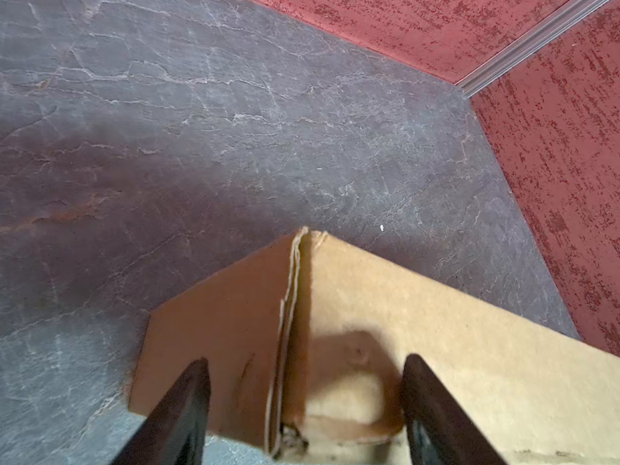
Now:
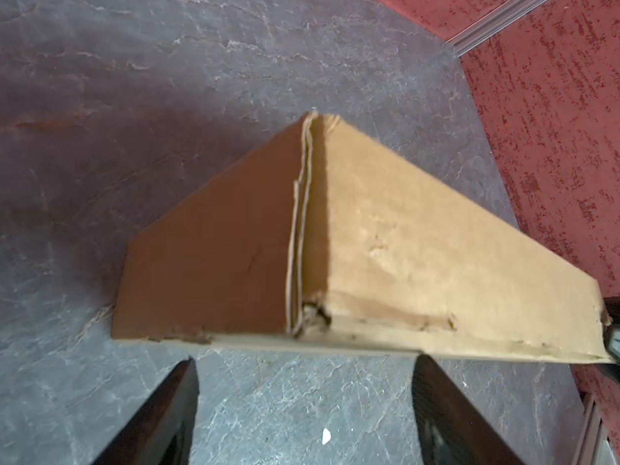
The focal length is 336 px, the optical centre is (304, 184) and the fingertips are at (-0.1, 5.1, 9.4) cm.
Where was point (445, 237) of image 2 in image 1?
[436, 340]
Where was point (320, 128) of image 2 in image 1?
[308, 245]
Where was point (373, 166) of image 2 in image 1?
[359, 277]
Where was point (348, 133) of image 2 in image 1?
[334, 247]
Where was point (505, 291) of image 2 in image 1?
[508, 393]
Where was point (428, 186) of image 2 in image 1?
[420, 288]
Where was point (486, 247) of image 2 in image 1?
[486, 345]
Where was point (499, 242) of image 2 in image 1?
[502, 336]
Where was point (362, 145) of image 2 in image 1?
[348, 257]
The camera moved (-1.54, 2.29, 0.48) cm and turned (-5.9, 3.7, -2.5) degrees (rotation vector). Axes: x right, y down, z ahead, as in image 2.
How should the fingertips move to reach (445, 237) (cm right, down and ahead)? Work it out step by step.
Same point in image 1: (436, 340)
Lens distortion: small, but non-square pixels can throw off triangulation
Depth ≈ 10.7 cm
Right of the camera = (x - centre x) * depth / focal length = (445 - 304) * 10.7 / 336 = 4.5 cm
Down from the camera = (y - centre y) * depth / focal length = (237 - 184) * 10.7 / 336 = 1.7 cm
Offset = (right, down, depth) - fingertips = (4.5, 1.7, 10.7) - (-0.1, 5.1, 9.4) = (4.6, -3.4, 1.3) cm
Between the fingers? no
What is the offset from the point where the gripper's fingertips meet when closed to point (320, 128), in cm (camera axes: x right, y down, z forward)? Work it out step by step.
Same point in image 1: (308, 245)
Lens distortion: small, but non-square pixels can throw off triangulation
Depth ≈ 8.6 cm
Right of the camera = (x - centre x) * depth / focal length = (320 - 304) * 8.6 / 336 = 0.4 cm
Down from the camera = (y - centre y) * depth / focal length = (128 - 184) * 8.6 / 336 = -1.4 cm
Offset = (right, down, depth) - fingertips = (0.4, -1.4, 8.6) - (-0.1, 5.1, 9.4) = (0.5, -6.5, -0.8) cm
Between the fingers? no
